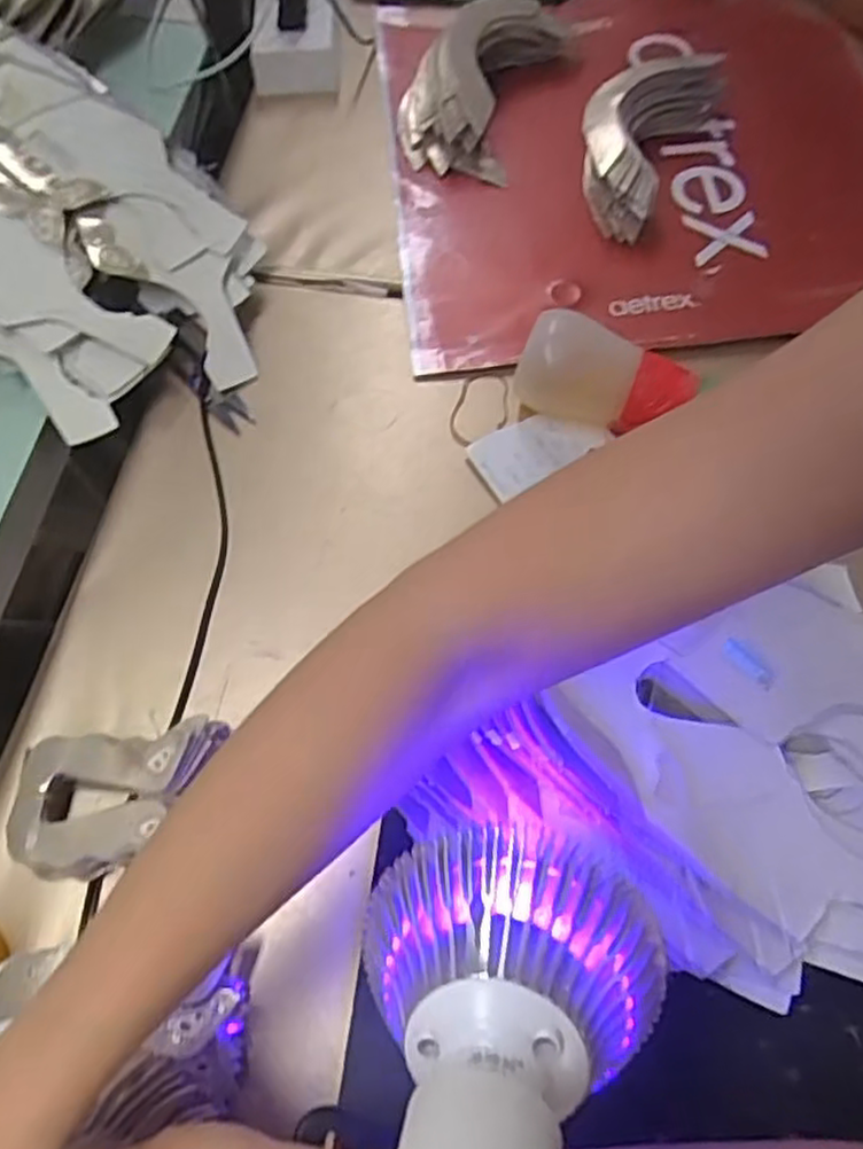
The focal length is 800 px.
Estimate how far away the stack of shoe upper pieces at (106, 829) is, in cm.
42.5
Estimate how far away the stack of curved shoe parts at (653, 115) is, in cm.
63.0
